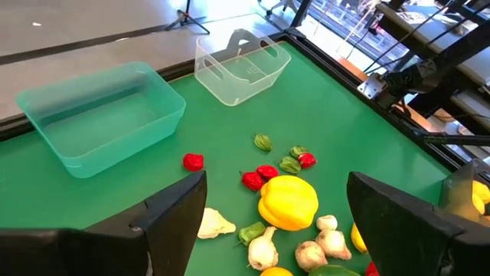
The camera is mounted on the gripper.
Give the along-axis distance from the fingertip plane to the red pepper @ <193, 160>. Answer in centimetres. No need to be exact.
26
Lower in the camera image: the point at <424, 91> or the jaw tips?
the jaw tips
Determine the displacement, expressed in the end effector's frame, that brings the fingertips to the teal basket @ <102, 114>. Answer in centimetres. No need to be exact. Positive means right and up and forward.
[-25, -4, 30]
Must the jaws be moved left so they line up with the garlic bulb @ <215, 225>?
yes
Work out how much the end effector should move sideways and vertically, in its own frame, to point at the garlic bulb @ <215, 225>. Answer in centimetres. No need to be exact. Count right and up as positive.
[-5, -17]
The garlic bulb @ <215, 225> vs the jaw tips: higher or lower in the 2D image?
lower
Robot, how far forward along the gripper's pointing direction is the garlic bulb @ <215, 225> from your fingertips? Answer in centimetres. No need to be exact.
18
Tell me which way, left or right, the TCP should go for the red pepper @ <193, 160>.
left
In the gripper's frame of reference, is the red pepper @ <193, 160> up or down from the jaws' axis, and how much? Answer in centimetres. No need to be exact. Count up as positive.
-11
